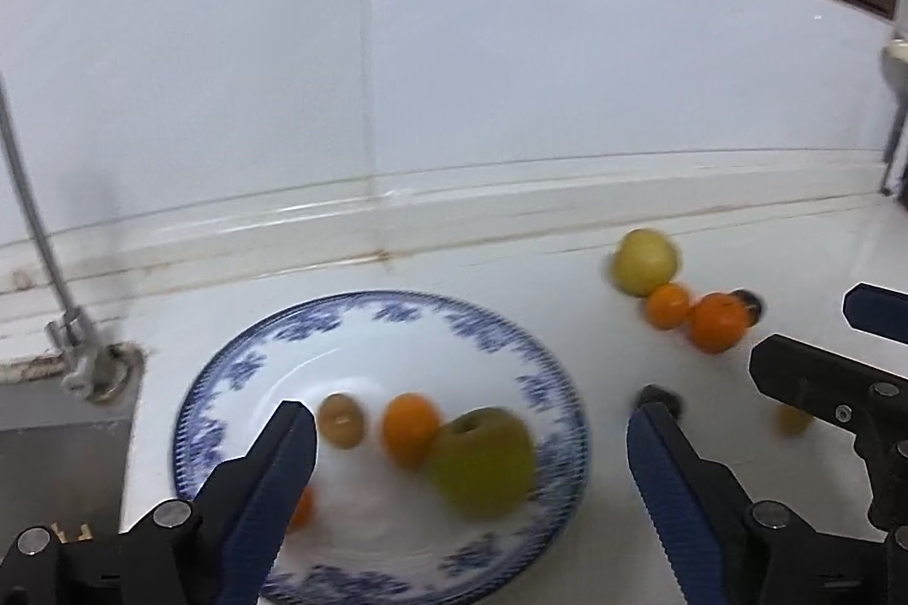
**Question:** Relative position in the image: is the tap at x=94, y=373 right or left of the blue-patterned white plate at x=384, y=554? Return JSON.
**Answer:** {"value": "left"}

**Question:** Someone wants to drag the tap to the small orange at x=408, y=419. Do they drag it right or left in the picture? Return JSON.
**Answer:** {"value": "right"}

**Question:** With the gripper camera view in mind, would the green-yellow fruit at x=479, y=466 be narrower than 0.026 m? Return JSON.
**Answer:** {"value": false}

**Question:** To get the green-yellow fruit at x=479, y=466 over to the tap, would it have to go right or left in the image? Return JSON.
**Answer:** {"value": "left"}

